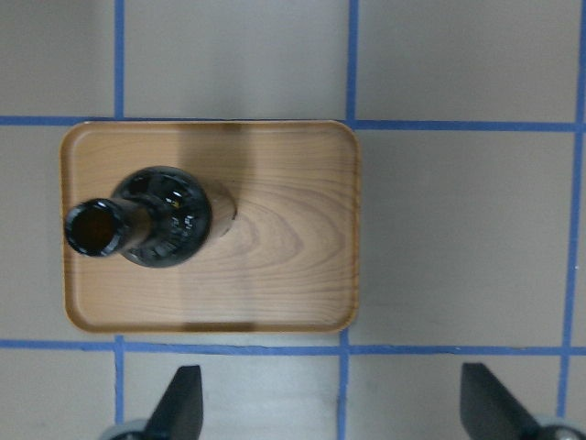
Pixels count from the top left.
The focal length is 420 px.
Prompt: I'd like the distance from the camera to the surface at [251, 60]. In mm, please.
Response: approx. 444 mm

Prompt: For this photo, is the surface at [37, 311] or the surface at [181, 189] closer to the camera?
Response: the surface at [181, 189]

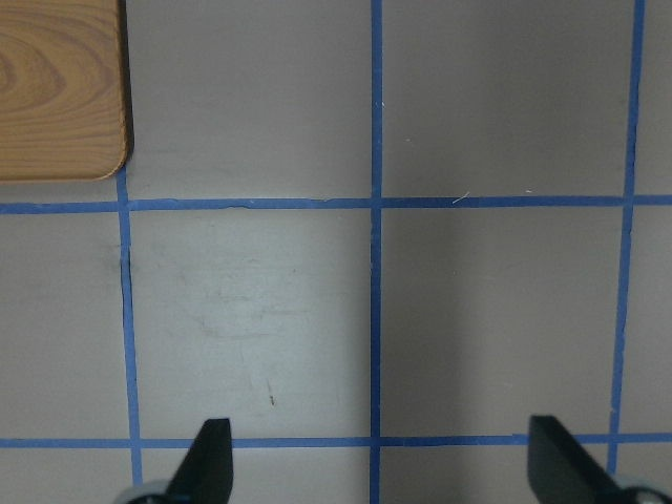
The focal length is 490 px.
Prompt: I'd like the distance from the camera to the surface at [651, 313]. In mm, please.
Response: approx. 476 mm

